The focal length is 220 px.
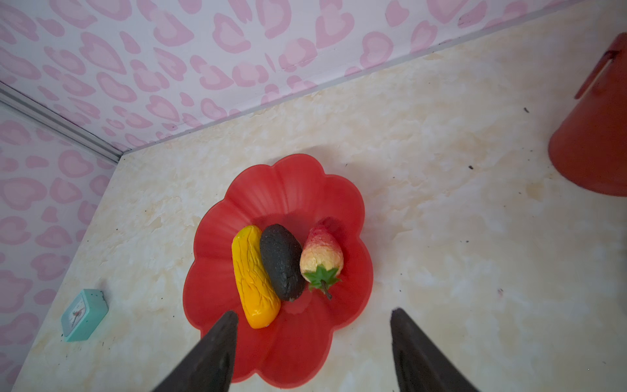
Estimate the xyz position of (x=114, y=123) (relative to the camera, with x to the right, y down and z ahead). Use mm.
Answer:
(-522, -181, 582)

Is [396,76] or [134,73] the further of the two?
[134,73]

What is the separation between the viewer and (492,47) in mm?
317

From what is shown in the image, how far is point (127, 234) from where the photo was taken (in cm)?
47.7

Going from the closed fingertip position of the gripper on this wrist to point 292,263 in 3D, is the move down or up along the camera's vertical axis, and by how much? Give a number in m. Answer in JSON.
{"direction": "down", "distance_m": 0.022}

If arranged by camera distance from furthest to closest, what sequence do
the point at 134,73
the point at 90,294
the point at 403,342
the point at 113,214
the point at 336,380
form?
1. the point at 113,214
2. the point at 134,73
3. the point at 90,294
4. the point at 336,380
5. the point at 403,342

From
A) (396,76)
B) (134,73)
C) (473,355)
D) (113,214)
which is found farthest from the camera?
(113,214)

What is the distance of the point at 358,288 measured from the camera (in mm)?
220

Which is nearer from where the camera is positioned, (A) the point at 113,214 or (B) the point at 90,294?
(B) the point at 90,294

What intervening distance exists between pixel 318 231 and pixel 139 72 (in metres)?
0.497

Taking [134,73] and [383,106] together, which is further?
[134,73]

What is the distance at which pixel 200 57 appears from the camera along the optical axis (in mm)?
421

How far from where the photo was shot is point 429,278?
23.4 centimetres

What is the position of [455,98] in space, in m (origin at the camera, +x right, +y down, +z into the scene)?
(0.201, -0.128, 0.308)

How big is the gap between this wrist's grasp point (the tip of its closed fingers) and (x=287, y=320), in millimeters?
196

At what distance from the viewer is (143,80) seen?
0.468m

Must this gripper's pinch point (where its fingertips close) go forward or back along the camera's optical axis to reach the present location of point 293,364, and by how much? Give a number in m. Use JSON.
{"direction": "forward", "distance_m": 0.118}

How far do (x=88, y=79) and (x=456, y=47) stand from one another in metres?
0.719

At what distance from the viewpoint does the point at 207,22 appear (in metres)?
0.369

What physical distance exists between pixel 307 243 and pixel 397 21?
363 mm

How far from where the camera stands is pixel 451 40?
0.371 metres

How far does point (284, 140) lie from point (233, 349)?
35.0 cm

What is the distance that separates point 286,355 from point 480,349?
18.2 centimetres

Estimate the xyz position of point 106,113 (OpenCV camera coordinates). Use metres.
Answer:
(-0.516, -0.196, 0.553)

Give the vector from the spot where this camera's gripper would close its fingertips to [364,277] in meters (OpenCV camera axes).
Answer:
(0.053, 0.024, 0.122)

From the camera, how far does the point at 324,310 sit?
240 mm

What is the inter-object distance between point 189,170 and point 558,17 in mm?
652
